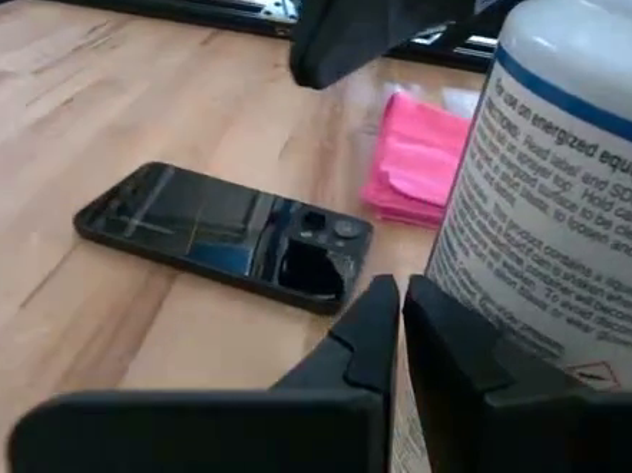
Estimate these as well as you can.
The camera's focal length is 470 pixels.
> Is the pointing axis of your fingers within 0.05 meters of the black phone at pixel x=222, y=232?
Nope
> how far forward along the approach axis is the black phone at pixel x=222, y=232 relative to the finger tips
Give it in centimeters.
The black phone at pixel x=222, y=232 is 13.9 centimeters ahead.
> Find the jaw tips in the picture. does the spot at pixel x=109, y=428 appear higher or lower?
The spot at pixel x=109, y=428 is lower in the picture.
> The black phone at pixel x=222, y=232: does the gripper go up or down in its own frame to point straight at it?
The gripper should go down.
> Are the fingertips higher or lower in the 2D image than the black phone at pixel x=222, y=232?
The fingertips are lower in the 2D image.
